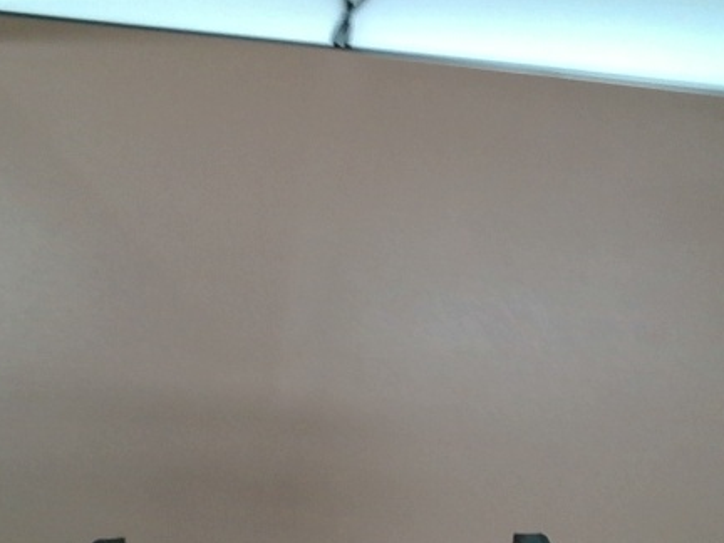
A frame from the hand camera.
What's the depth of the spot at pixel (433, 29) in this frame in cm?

65.6 cm

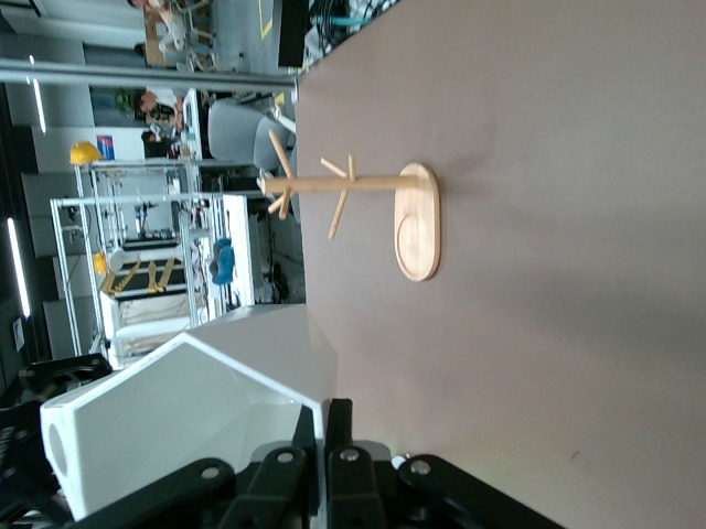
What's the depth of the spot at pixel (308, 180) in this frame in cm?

68.9 cm

